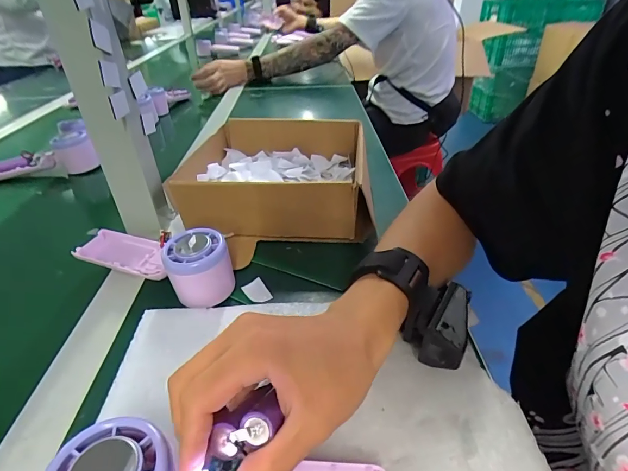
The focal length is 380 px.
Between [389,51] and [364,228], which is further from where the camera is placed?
[389,51]

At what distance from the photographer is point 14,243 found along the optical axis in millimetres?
598

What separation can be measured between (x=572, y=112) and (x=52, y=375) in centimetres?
41.1

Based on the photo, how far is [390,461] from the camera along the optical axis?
22.8cm

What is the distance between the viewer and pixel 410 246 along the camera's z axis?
0.325 m

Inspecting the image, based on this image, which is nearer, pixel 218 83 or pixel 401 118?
pixel 218 83

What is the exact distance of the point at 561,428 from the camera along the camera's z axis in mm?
297

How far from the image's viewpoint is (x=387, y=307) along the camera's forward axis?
247mm

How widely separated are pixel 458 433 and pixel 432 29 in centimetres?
122.8

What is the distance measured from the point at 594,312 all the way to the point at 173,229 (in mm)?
395

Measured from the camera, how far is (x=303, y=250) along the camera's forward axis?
407mm

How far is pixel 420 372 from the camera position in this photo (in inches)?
10.78

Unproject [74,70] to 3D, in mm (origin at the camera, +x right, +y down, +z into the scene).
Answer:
(-204, -140, 319)

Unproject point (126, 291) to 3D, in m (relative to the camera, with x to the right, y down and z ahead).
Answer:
(-0.175, 0.052, 0.351)

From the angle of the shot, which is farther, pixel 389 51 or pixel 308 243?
pixel 389 51

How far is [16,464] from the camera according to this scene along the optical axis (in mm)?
238

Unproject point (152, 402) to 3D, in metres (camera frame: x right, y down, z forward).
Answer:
(-0.110, 0.114, 0.256)

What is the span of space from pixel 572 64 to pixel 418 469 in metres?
0.268

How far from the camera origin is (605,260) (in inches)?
7.93

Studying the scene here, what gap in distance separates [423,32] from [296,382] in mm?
1241

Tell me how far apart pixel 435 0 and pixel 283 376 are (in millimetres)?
1302

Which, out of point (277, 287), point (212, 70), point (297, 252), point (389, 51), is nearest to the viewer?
point (277, 287)

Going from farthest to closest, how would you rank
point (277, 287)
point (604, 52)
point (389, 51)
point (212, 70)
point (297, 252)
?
point (389, 51) > point (212, 70) > point (297, 252) > point (277, 287) > point (604, 52)
